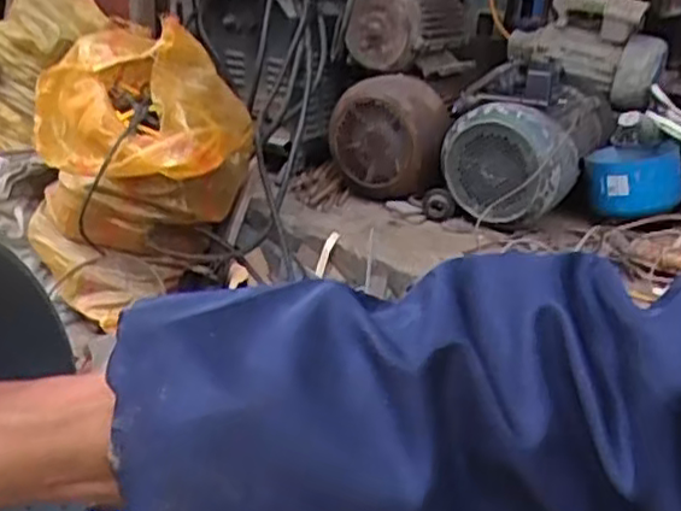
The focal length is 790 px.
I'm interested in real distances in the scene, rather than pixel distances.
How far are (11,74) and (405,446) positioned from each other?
6.056 feet

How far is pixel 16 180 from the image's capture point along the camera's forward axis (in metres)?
1.630

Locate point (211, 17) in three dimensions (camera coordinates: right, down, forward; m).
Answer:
(-0.347, -0.642, 2.148)

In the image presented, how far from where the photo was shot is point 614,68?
1.754 metres

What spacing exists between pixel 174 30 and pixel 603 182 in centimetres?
86.8

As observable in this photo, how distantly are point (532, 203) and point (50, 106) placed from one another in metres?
0.907

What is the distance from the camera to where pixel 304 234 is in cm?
166.4

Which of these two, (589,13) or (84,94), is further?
(589,13)

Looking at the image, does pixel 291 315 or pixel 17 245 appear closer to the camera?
pixel 291 315

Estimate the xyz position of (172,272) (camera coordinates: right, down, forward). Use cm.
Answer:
(-31.0, 3.2, 148.0)

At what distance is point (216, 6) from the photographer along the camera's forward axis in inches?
83.20

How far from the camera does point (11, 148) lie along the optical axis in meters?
1.796

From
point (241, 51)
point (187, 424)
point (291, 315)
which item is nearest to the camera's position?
point (187, 424)

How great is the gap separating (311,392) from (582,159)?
1411 mm

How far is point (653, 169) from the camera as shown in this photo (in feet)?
5.061

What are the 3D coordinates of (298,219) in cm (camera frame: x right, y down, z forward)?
(-8.9, -7.6, 168.8)

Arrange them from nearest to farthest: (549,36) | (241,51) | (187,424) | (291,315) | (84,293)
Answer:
(187,424), (291,315), (84,293), (549,36), (241,51)

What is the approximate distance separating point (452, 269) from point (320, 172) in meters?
1.567

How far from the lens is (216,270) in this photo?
1.402 m

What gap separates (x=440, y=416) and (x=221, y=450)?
77 mm

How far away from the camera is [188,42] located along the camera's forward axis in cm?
140.5

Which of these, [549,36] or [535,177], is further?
[549,36]

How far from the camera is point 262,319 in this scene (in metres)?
0.313
